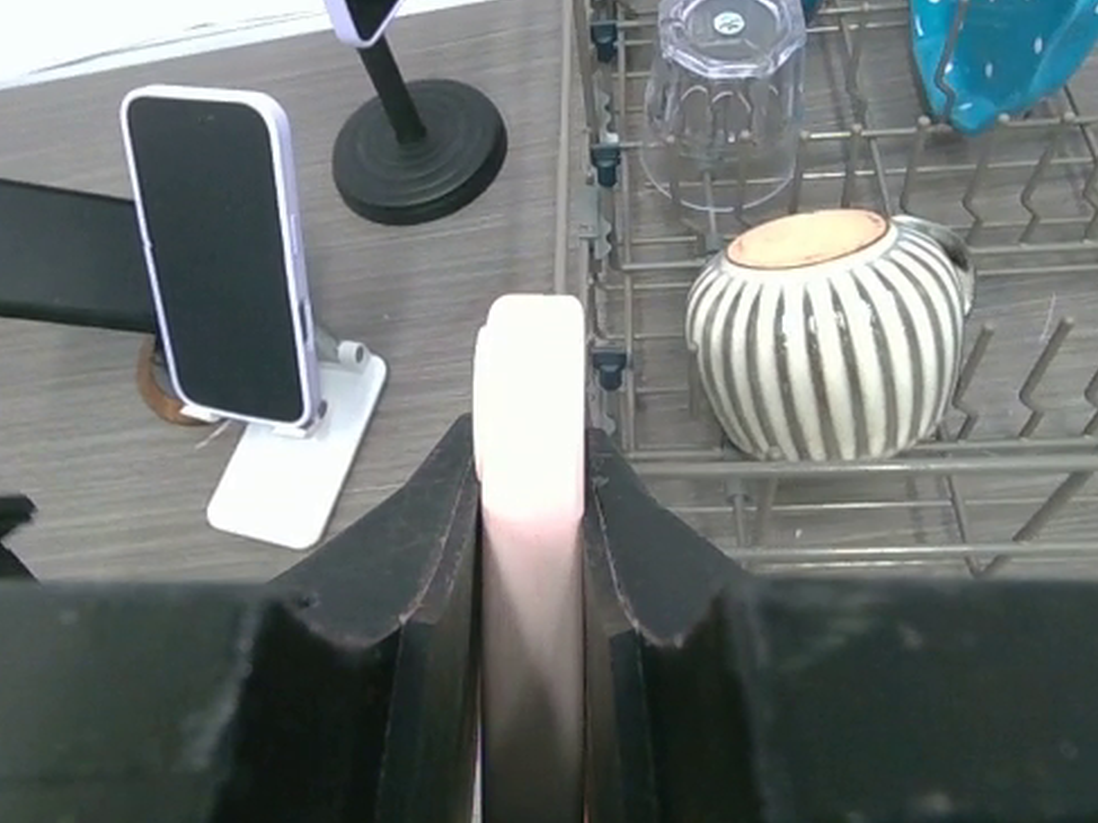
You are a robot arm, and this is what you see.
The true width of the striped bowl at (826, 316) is 9.5 centimetres.
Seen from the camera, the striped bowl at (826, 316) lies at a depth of 29.3 centimetres.
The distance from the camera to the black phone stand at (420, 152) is 53.8 centimetres.
